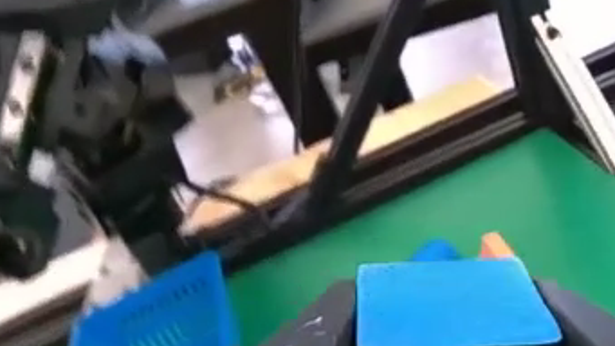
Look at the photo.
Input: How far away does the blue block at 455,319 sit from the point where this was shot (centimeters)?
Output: 8.5 centimeters or so.
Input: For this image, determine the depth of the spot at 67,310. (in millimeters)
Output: Maybe 551 millimeters.
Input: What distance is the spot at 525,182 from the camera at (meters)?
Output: Approximately 0.442 meters.
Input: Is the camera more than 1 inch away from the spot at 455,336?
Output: Yes
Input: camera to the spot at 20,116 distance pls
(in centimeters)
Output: Around 28.4 centimeters.
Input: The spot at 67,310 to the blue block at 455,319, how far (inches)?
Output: 21.0 inches
